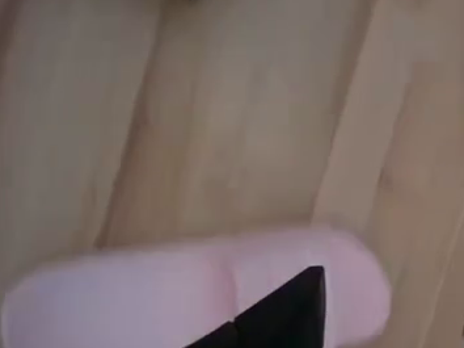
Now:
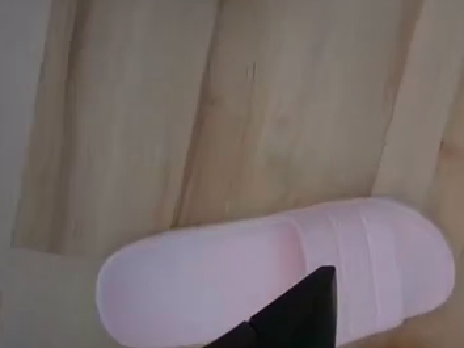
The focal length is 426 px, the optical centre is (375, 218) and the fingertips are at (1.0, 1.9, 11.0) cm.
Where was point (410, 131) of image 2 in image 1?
[351, 161]
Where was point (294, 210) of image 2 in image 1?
[229, 235]
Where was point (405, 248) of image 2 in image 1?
[341, 276]
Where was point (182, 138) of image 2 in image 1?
[113, 158]
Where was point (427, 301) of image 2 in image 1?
[362, 328]
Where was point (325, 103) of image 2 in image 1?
[266, 130]
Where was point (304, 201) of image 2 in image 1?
[240, 226]
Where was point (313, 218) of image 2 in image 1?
[249, 244]
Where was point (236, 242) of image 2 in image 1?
[165, 267]
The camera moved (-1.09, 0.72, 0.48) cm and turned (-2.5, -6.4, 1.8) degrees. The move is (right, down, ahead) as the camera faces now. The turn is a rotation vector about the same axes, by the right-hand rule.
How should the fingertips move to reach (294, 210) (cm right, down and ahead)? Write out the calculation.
Match in image 1: (229, 235)
Lens distortion: small
With the camera's turn undone = (229, 235) rotated by (2.5, 6.4, -1.8) degrees = (281, 220)
Disparity in x = 281 - 294 = -13 px
Pixels from centre = 281 - 375 = -94 px
Depth = (focal length · move right - pixels from centre · move ahead) / disparity = (426 · (-1.09) - (-94) · 0.48) / (-13) = (-464.34 - (-45.12)) / (-13) = -419.22 / (-13) = 32.2 cm
Right of the camera = (x - centre x) · depth / focal length = (294 - 375) · 32.2 / 426 = -6.1 cm
Down from the camera = (y - centre y) · depth / focal length = (210 - 218) · 32.2 / 426 = -0.6 cm
Offset = (right, down, depth) - fingertips = (-6.1, -0.6, 32.2) - (1.0, 1.9, 11.0) = (-7.1, -2.5, 21.2) cm
Would closing now pinch that exact spot? no
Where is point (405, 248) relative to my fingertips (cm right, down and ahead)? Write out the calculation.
Match in image 1: (341, 276)
Lens distortion: small
With the camera's turn undone = (341, 276) rotated by (2.5, 6.4, -1.8) degrees = (390, 257)
Disparity in x = 390 - 405 = -15 px
Pixels from centre = 390 - 375 = 15 px
Depth = (focal length · move right - pixels from centre · move ahead) / disparity = (426 · (-1.09) - 15 · 0.48) / (-15) = (-464.34 - 7.2) / (-15) = -471.54 / (-15) = 31.4 cm
Right of the camera = (x - centre x) · depth / focal length = (405 - 375) · 31.4 / 426 = 2.2 cm
Down from the camera = (y - centre y) · depth / focal length = (248 - 218) · 31.4 / 426 = 2.2 cm
Offset = (right, down, depth) - fingertips = (2.2, 2.2, 31.4) - (1.0, 1.9, 11.0) = (1.2, 0.3, 20.4) cm
Would closing now pinch that exact spot? no
